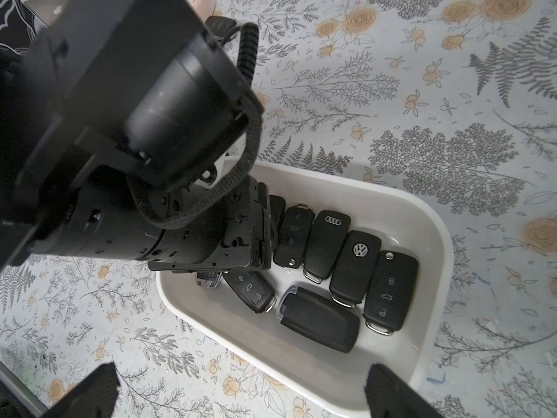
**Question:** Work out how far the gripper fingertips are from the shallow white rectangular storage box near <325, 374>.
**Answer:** Roughly 17.1 centimetres.

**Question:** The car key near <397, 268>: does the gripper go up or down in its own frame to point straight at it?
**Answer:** Down.

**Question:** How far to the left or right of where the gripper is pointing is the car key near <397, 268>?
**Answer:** Right by 13.9 centimetres.

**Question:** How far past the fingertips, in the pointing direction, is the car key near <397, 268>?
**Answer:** Roughly 13.2 centimetres.

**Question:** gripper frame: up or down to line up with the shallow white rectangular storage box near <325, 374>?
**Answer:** Down.

